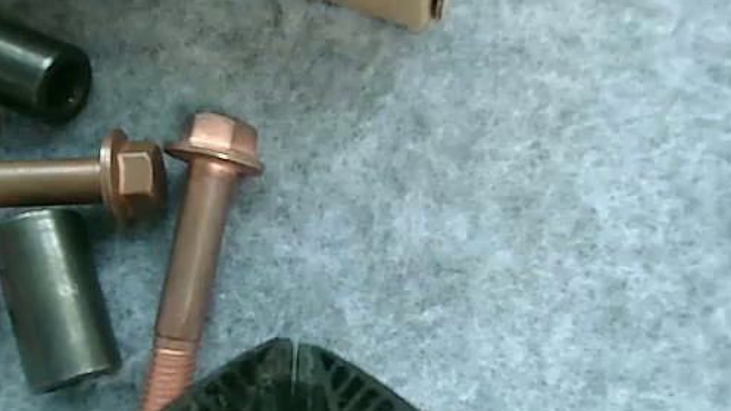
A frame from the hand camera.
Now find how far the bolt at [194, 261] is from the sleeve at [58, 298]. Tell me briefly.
Roughly 2.8 cm.
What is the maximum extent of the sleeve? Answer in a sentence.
It's about 3.5 cm long.
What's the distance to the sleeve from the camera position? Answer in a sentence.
The camera is 12.9 cm from the sleeve.
